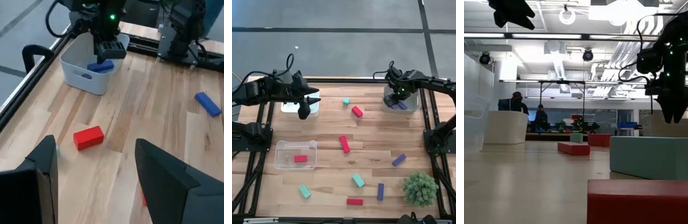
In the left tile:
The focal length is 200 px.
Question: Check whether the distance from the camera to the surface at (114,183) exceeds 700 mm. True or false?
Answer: False

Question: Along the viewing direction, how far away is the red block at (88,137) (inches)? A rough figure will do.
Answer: Approximately 17 in.

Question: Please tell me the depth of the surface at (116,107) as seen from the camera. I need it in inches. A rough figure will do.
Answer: Approximately 21 in.

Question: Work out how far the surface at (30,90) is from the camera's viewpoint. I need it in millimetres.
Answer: Close to 520 mm.

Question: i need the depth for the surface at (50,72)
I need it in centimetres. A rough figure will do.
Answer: Maybe 58 cm.

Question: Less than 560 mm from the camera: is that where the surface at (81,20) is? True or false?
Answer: True

